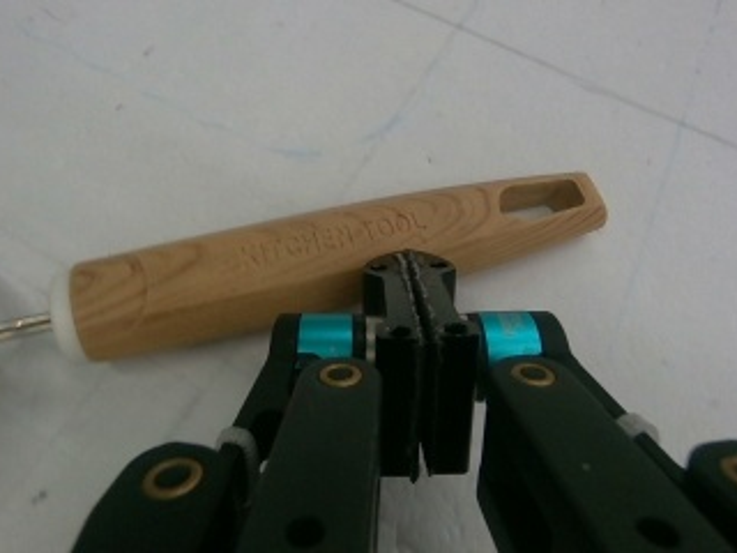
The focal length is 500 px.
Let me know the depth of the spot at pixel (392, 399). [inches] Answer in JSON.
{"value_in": 2.9}
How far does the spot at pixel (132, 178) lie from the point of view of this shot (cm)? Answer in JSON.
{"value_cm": 11.9}
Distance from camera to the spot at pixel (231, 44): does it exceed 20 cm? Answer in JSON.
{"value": false}
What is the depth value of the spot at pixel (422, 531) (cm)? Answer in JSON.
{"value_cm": 9.2}
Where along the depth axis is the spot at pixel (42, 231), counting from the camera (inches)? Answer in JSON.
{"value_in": 4.4}
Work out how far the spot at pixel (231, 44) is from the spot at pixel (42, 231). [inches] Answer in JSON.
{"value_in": 2.8}
